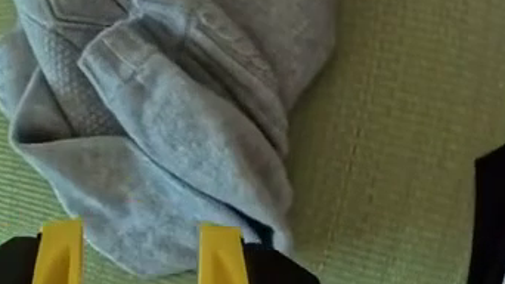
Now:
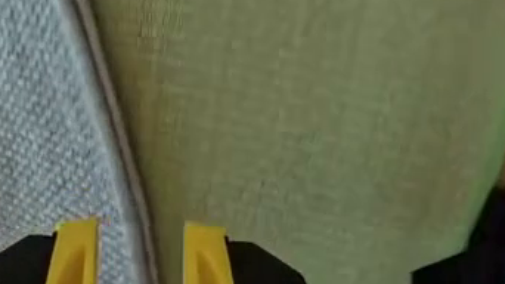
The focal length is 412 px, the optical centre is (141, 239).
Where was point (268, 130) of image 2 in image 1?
[368, 56]
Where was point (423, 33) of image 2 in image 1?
out of view
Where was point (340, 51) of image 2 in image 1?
[409, 6]
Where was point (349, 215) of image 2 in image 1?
[426, 115]
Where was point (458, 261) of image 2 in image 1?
out of view
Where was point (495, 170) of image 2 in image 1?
out of view
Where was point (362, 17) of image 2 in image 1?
out of view
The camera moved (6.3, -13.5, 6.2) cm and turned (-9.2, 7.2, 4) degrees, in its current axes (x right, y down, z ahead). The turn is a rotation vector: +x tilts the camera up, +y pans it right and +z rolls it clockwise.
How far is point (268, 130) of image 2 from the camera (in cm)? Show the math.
Same point in image 1: (368, 56)
Lens distortion: too large to triangulate
Depth by eye ≈ 19.6 cm
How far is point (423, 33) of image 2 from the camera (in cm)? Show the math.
Same point in image 1: out of view, so can't triangulate
Depth by eye ≈ 15.1 cm
